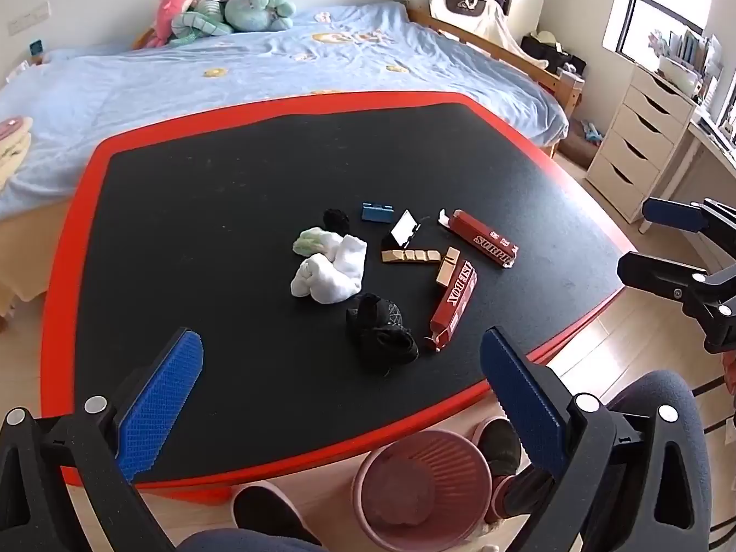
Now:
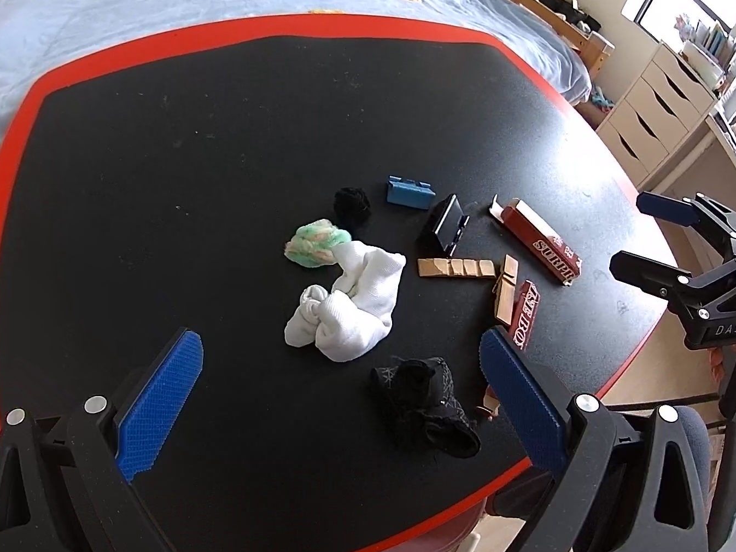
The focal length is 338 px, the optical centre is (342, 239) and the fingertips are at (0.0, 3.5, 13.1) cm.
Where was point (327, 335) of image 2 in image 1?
[316, 286]
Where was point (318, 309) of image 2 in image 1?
[311, 268]
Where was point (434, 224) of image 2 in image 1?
[393, 228]
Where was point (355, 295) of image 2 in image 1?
[333, 262]
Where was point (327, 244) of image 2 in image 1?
[319, 240]
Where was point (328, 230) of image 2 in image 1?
[320, 232]
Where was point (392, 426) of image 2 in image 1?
[360, 347]
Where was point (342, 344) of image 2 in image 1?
[326, 291]
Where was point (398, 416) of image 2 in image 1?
[361, 334]
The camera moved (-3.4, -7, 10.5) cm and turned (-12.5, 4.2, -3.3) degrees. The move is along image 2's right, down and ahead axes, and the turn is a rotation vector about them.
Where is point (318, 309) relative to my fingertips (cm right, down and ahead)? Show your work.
Match in image 1: (311, 268)
Lens distortion: small
Without the rotation = (311, 268) rotated by (12.5, -4.2, 3.3) degrees = (286, 191)
Shift in y = 191 - 309 = -118 px
Pixels from centre = 191 - 239 = -48 px
Depth = (focal length * move down - pixels from centre * move ahead) / shift = (338 * (-7) - (-48) * 10.5) / (-118) = (-2366 - (-504)) / (-118) = -1862 / (-118) = 15.8 cm
Right of the camera = (x - centre x) * depth / focal length = (318 - 342) * 15.8 / 338 = -1.1 cm
Down from the camera = (y - centre y) * depth / focal length = (309 - 239) * 15.8 / 338 = 3.3 cm
From the fingertips = (right, down, depth) - fingertips = (-1.1, 3.3, 15.8) - (0.0, 3.5, 13.1) = (-1.1, -0.2, 2.7) cm
Between the fingers? no
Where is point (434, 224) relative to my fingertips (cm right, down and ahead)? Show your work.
Match in image 1: (393, 228)
Lens distortion: small
Without the rotation = (393, 228) rotated by (12.5, -4.2, 3.3) degrees = (372, 155)
Shift in y = 155 - 224 = -69 px
Pixels from centre = 155 - 239 = -84 px
Depth = (focal length * move down - pixels from centre * move ahead) / shift = (338 * (-7) - (-84) * 10.5) / (-69) = (-2366 - (-882)) / (-69) = -1484 / (-69) = 21.5 cm
Right of the camera ~ 6.1 cm
Down from the camera ~ -1.0 cm
From the fingertips = (right, down, depth) - fingertips = (6.1, -1.0, 21.5) - (0.0, 3.5, 13.1) = (6.1, -4.5, 8.4) cm
Between the fingers? no
